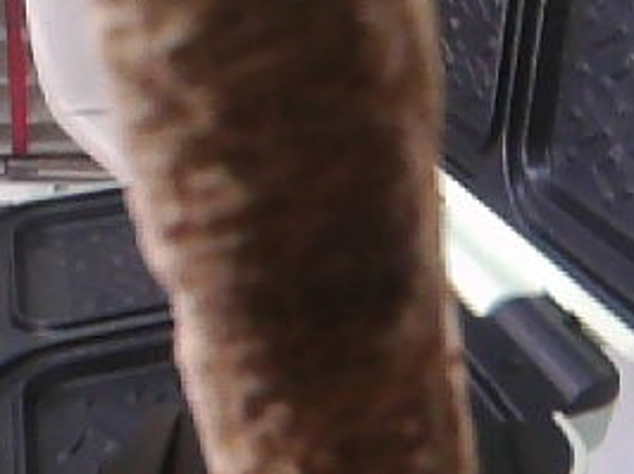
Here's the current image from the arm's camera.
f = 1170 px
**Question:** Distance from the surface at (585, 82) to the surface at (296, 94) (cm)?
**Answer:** 27 centimeters.

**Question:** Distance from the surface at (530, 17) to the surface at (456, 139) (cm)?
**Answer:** 6 centimeters.

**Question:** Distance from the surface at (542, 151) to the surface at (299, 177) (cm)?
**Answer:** 29 centimeters.

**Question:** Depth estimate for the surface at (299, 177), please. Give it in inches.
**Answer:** 3 inches.

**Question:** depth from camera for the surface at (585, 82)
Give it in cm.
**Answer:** 32 centimeters.

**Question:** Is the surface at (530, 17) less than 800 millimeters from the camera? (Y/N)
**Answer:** Y.

